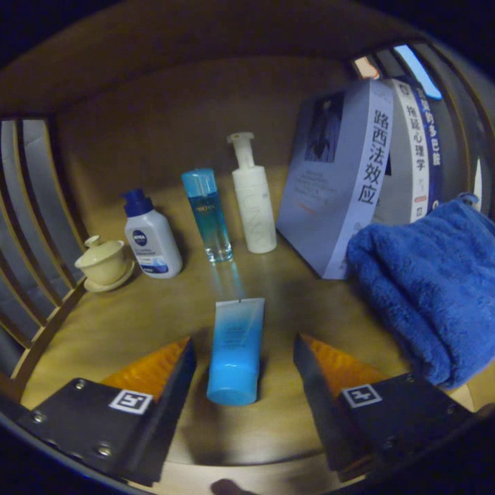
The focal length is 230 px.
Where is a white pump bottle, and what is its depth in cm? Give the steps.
Pixel: (254, 199)
Opposite edges: (236, 195), (269, 189)
Apparent span = sqrt((269 - 236)**2 + (195 - 189)**2) = 34 px
True span ~ 4.3 cm
Depth = focal length * true span / apparent span = 230 * 4.3 / 34 = 29.1 cm
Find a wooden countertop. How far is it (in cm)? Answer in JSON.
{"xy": [128, 324], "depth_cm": 21.6}
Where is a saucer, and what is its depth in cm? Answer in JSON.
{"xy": [111, 286], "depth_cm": 27.0}
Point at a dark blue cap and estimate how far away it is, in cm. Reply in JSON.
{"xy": [138, 205], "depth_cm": 23.8}
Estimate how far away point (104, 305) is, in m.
0.253
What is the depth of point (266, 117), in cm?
27.0
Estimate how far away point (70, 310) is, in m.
0.244
